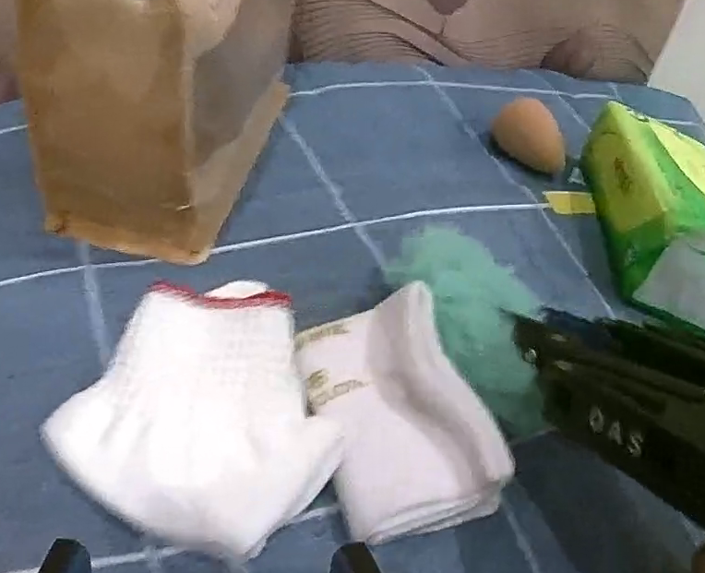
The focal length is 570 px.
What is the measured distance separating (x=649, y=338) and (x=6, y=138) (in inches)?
12.93

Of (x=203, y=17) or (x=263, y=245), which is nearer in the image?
(x=203, y=17)

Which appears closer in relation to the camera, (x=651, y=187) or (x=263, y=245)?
(x=263, y=245)

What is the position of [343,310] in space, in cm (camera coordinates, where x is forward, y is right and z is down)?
(23.4, -0.4, 1.0)

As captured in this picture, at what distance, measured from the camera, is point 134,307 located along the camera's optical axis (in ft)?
0.690

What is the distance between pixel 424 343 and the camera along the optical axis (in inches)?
7.19

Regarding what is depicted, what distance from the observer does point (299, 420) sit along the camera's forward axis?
0.169 meters

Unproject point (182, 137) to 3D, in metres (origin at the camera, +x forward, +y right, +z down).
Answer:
(0.184, -0.055, -0.053)

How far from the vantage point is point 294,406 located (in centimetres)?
17.2

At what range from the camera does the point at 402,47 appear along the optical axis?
41.5cm

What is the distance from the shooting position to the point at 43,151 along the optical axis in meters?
0.195

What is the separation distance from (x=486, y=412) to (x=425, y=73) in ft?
0.956

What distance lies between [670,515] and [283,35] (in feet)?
0.959

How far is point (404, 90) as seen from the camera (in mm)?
370

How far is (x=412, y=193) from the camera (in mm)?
298

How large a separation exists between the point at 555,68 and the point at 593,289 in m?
0.282

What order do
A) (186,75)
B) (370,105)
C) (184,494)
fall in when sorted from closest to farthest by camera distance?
(184,494) → (186,75) → (370,105)

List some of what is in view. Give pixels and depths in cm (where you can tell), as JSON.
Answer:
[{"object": "folded white sock", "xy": [413, 428], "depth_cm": 17.4}, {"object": "teal ring", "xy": [460, 289]}]
